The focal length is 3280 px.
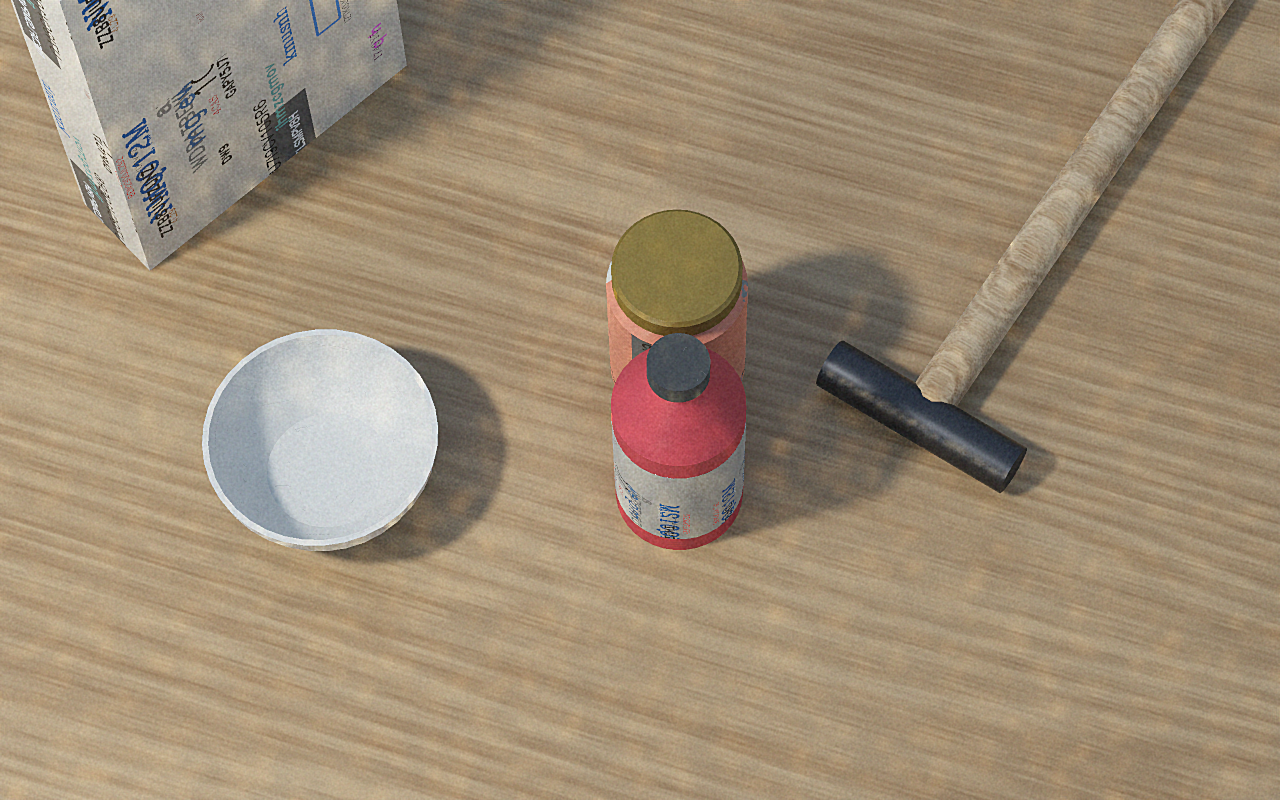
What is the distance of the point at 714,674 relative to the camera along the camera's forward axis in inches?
64.46

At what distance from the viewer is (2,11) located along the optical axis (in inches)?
70.88

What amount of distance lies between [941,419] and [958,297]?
8.7 cm

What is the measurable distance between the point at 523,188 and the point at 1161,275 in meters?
0.34

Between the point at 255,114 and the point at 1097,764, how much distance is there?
54.1cm

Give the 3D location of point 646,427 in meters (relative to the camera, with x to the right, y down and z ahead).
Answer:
(0.003, 0.013, 1.559)

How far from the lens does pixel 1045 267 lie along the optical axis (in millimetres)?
1706

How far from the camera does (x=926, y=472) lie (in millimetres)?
1680

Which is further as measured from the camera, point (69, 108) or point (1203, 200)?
point (1203, 200)

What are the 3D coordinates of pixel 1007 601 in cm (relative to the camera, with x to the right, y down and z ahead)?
(18.5, 10.1, 165.1)

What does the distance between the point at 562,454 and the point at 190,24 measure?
29.3 cm

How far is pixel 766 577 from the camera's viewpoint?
1.66 meters

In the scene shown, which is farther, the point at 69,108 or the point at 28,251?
the point at 28,251

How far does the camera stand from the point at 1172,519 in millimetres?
1668

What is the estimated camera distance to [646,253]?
160.2 cm

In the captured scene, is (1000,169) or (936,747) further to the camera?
(1000,169)

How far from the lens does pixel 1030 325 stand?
1714 millimetres
